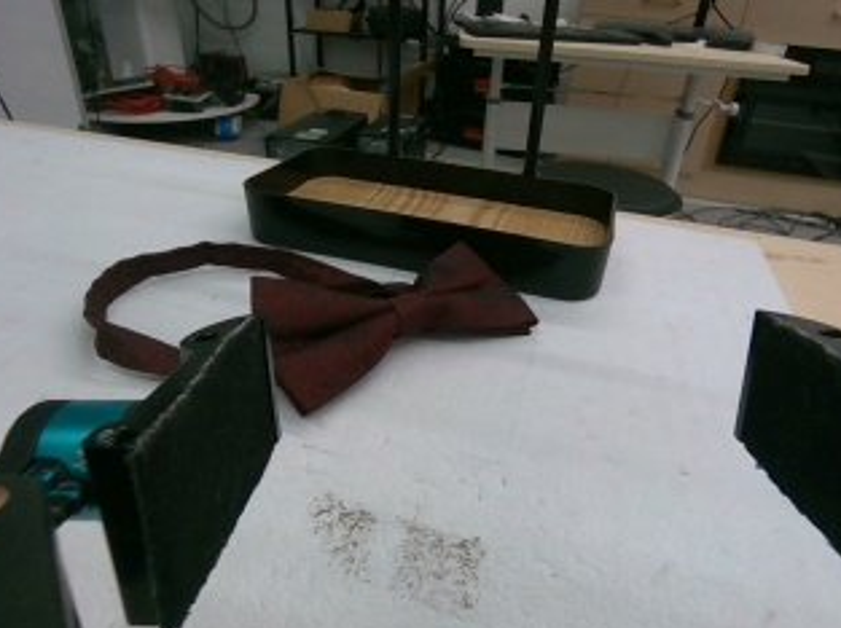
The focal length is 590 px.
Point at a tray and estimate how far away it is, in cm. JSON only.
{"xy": [490, 207], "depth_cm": 36.5}
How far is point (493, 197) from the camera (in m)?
0.373
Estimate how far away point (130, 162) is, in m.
0.431
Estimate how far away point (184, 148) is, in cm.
46.7
